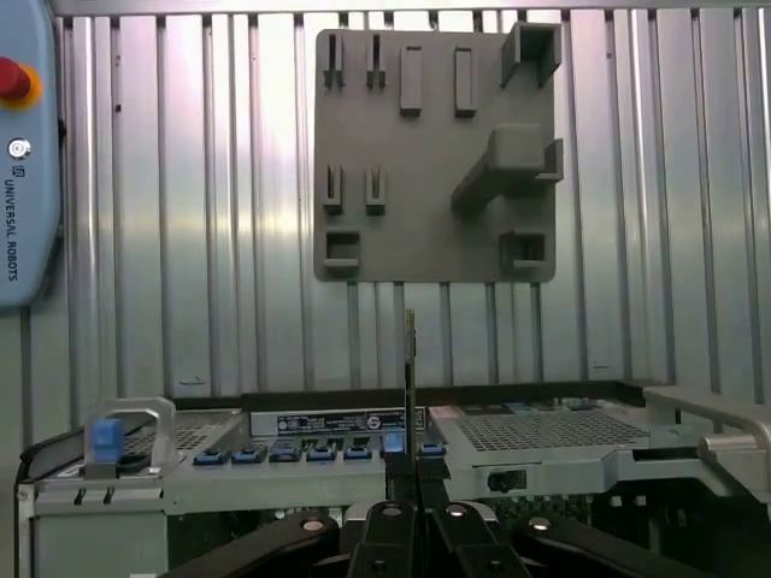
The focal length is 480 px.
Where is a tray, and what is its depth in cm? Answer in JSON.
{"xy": [428, 181], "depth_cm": 40.9}
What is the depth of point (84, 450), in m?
0.245
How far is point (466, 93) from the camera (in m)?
0.402
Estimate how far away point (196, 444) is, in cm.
29.5
